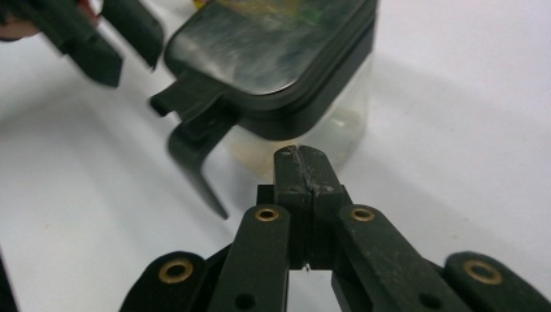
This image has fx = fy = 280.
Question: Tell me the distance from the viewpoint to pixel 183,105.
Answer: 10.2 cm.

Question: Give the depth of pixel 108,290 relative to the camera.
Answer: 16.2 cm.

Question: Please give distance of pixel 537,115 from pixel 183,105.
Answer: 17.9 cm.

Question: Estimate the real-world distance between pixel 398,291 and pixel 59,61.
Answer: 38.9 cm.

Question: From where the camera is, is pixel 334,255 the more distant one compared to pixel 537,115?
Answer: No.

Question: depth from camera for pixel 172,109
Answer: 10.4 cm.

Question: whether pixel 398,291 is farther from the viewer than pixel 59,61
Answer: No.

